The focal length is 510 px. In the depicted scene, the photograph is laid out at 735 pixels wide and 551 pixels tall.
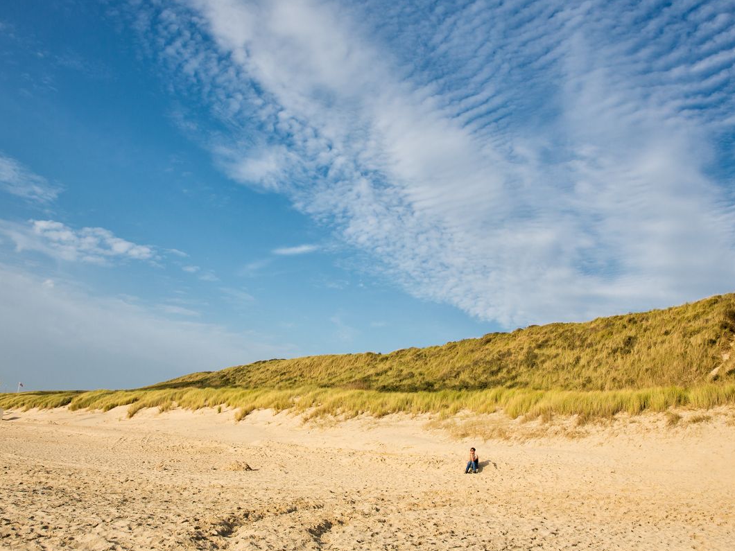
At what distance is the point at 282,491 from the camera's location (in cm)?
956

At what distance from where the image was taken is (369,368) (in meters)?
36.8

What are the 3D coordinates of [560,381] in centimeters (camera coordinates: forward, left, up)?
(2126, -820, -455)

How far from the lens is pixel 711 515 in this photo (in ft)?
26.0

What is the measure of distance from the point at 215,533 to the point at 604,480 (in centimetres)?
832

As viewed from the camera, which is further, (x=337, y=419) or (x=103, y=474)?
(x=337, y=419)

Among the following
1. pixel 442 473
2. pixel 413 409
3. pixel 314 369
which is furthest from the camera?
pixel 314 369

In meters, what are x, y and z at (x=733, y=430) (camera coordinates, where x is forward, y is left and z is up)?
(11.57, -8.59, -3.67)

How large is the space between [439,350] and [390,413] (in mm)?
16311

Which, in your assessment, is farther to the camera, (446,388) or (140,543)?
(446,388)

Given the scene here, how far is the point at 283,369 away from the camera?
150ft

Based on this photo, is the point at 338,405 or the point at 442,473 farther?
the point at 338,405

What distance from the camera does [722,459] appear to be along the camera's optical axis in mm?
10716

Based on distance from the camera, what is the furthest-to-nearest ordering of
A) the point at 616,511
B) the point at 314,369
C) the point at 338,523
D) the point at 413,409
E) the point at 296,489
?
the point at 314,369
the point at 413,409
the point at 296,489
the point at 616,511
the point at 338,523

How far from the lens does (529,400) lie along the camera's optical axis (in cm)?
1622

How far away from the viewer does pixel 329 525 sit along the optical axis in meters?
6.96

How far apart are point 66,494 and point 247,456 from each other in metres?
7.22

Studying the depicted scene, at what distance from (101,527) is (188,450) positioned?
11044mm

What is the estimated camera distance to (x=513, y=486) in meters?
10.6

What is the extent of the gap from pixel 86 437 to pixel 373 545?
763 inches

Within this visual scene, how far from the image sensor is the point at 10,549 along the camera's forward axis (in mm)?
5338

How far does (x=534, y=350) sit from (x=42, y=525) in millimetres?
24715

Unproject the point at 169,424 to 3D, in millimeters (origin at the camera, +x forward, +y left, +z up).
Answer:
(24163, 9278, -7063)
